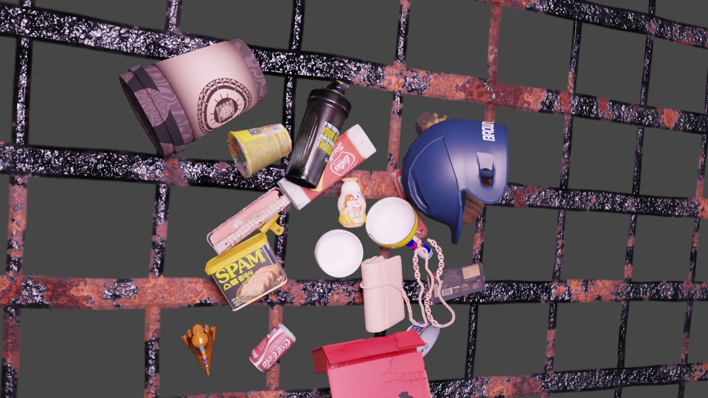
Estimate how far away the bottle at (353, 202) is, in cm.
112.4
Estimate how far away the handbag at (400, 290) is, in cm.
110.5
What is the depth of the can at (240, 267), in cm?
104.4
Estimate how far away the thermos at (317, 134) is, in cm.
105.7
